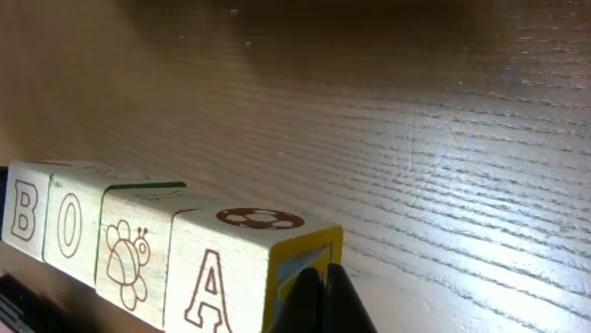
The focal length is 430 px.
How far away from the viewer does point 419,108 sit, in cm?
Roughly 17.0 cm.
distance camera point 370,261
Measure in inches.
It's about 8.3 in away.
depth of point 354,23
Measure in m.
Roughly 0.175 m from the viewpoint.
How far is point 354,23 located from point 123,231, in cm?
I get 11.9 cm.
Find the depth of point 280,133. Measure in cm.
Approximately 22.0 cm.
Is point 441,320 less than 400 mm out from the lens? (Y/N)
Y
